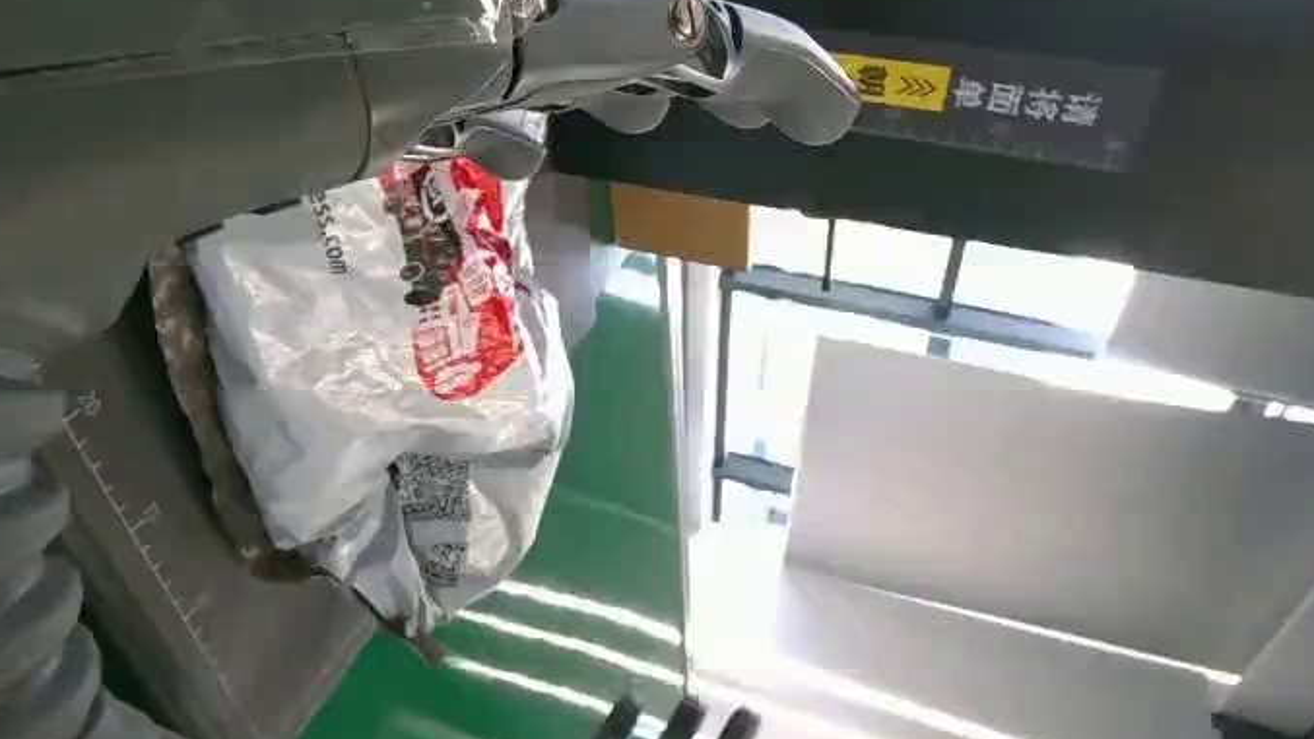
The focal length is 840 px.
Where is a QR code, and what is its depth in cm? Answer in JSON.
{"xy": [433, 478], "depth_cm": 32.6}
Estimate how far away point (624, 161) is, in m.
0.429
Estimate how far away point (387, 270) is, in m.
0.231
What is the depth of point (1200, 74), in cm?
31.6
